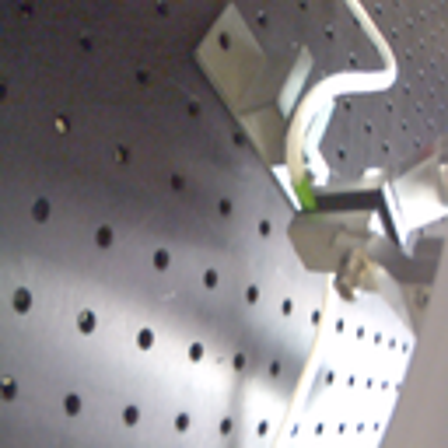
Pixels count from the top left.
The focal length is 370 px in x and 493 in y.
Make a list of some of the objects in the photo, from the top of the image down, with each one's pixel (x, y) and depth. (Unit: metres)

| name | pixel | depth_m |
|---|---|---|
| metal bracket | [257, 89] | 0.155 |
| perforated metal panel | [155, 292] | 0.142 |

